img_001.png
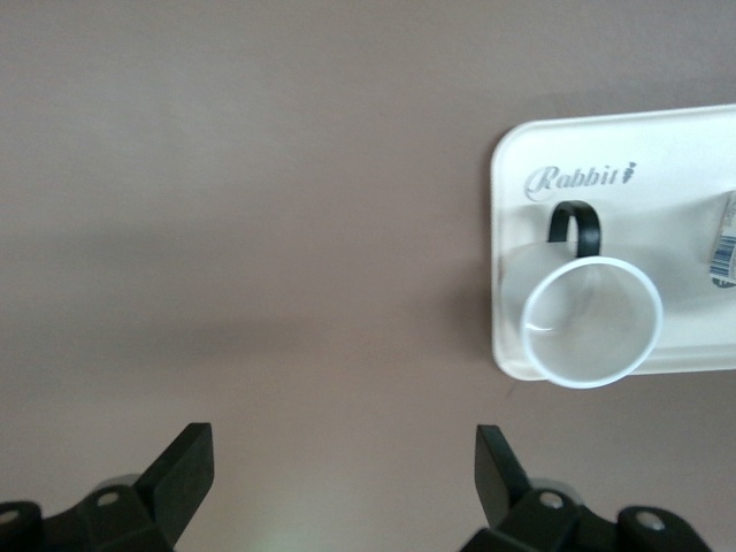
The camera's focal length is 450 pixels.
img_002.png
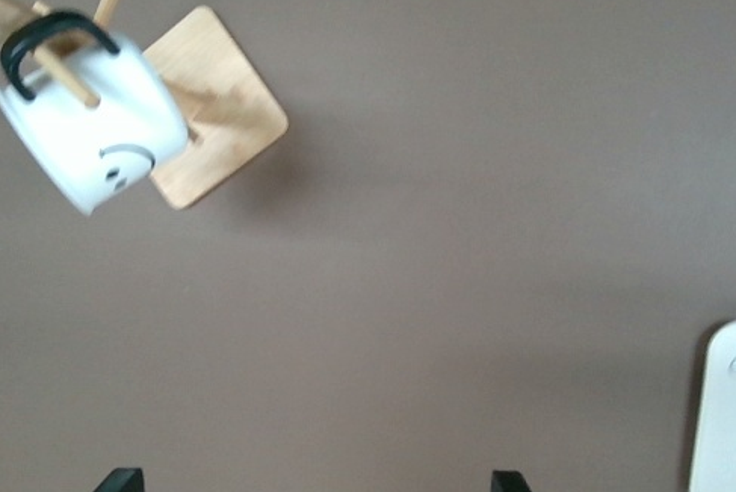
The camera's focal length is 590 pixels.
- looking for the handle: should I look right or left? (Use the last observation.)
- left
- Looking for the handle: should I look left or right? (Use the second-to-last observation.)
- right
